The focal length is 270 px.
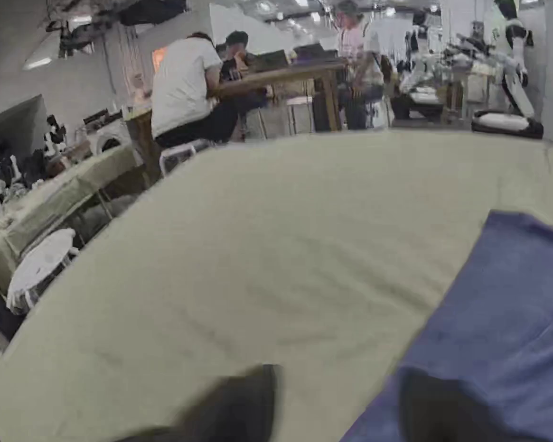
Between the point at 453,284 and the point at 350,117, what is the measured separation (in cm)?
193.1

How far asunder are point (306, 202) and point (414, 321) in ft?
1.092

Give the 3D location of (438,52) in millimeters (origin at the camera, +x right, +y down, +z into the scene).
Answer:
(1895, -2258, 2614)

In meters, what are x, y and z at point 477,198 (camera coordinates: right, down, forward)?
(0.380, -0.054, 0.419)

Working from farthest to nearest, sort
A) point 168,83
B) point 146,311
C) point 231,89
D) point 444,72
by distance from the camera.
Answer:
1. point 444,72
2. point 231,89
3. point 168,83
4. point 146,311

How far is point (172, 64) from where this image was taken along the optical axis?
1.514 m

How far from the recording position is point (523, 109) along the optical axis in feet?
5.390

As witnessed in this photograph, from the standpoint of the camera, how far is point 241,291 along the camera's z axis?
352 mm

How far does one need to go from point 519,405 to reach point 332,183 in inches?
20.71

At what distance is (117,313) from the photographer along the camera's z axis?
37.3 cm

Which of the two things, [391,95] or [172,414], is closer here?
[172,414]

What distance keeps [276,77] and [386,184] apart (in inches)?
54.31

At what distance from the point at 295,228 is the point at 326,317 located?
0.652 ft

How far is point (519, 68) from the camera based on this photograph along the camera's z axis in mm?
1418

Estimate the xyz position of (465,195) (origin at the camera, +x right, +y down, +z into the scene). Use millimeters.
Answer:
(362, -60, 437)

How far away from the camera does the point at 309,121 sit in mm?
2507

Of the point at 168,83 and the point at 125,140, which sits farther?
the point at 125,140

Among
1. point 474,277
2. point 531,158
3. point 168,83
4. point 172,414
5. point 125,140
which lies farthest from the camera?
point 125,140

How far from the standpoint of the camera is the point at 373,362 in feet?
0.717

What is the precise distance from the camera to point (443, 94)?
3421 millimetres

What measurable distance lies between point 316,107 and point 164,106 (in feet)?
3.861

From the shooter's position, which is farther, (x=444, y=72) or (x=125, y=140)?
(x=444, y=72)

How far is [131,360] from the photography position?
0.941ft
